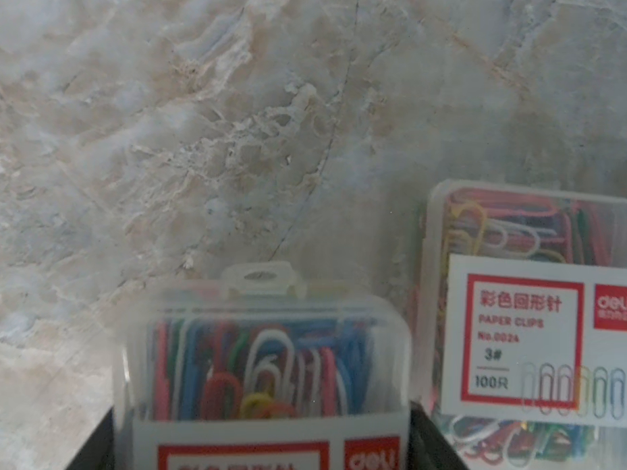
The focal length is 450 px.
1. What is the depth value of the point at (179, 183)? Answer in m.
0.126 m
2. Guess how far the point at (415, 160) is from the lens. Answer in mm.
138 mm
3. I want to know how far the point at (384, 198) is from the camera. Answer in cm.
13.7 cm
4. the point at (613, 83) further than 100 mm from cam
Yes
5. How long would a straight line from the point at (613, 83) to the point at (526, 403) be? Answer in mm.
93 mm
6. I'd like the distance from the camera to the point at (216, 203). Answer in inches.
5.0 in
